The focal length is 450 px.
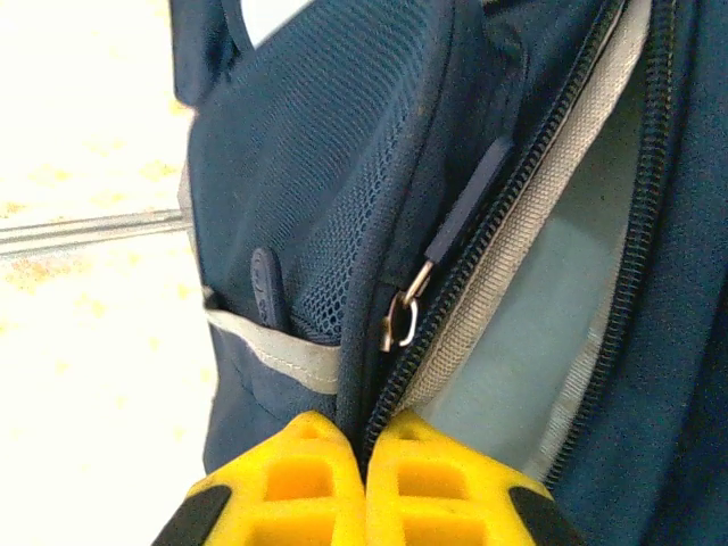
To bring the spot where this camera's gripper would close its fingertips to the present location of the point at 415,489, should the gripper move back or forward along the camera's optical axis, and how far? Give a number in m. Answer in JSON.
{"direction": "back", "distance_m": 0.022}

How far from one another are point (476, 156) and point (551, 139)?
1.4 centimetres

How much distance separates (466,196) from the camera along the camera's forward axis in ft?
0.273

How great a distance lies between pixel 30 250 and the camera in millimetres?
643

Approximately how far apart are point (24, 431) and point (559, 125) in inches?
29.33

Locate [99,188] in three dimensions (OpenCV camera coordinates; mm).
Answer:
(-372, -112, 610)

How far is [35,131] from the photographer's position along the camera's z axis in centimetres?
47.1

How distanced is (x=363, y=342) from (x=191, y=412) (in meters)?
0.692

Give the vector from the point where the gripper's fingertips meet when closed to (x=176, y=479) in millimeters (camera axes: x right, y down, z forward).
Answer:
(-282, 274, 554)

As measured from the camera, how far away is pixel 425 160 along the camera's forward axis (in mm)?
82

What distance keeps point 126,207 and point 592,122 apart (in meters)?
0.734

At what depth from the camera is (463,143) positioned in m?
0.085

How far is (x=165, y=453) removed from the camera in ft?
2.137

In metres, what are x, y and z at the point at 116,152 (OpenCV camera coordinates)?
(-0.314, -0.145, 0.549)

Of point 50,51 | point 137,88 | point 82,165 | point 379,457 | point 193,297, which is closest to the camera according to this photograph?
point 379,457

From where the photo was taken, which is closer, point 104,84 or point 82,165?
point 104,84

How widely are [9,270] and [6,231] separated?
0.056 meters

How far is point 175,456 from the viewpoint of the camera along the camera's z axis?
0.656 metres

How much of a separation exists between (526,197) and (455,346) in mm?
32

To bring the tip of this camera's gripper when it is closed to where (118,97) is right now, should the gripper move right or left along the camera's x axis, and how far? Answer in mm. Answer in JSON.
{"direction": "left", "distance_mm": 263}

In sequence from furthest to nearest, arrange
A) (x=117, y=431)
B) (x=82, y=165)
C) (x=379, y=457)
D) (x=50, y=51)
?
(x=117, y=431) > (x=82, y=165) > (x=50, y=51) > (x=379, y=457)

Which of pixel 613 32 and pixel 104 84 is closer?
pixel 613 32

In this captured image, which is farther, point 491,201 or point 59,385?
point 59,385

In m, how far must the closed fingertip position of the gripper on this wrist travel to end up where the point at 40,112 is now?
0.525

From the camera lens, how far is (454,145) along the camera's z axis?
8.4cm

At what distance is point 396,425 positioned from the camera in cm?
8.3

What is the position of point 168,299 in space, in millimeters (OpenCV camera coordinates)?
(-325, 50, 721)
